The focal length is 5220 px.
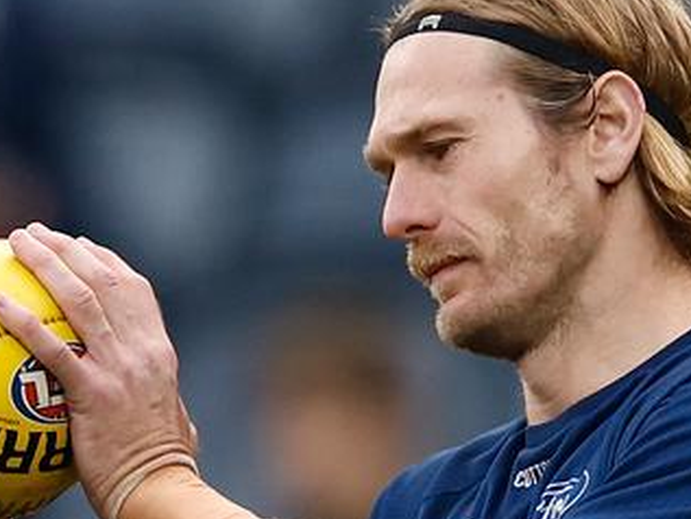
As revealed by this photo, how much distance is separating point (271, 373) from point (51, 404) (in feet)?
29.5

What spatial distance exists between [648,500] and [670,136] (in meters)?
1.56

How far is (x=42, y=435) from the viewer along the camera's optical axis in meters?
8.95

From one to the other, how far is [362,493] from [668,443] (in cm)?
696

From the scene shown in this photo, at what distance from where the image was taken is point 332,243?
62.7 feet

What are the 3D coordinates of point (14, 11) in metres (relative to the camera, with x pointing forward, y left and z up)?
(18.67, 1.18, 0.88)

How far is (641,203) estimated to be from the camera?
387 inches

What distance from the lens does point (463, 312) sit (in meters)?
9.55

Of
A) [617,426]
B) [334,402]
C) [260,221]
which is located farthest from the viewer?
[260,221]

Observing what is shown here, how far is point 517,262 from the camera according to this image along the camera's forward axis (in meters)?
9.53

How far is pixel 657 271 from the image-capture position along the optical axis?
32.0 feet

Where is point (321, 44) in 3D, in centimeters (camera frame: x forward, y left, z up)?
(1997, 9, 82)

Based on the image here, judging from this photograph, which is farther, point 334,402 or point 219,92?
point 219,92

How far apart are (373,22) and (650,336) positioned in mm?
10105

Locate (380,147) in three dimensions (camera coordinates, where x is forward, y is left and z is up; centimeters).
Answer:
(974, -7, 21)

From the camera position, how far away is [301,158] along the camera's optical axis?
19510 mm

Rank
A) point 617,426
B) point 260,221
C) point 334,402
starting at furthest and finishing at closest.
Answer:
1. point 260,221
2. point 334,402
3. point 617,426

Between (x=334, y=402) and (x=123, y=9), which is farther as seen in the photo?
(x=123, y=9)

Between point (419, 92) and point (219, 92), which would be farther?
point (219, 92)

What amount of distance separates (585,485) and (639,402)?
200mm

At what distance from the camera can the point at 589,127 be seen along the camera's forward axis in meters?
9.68

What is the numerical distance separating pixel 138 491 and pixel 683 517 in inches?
40.3

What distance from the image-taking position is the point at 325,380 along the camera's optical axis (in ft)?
53.9
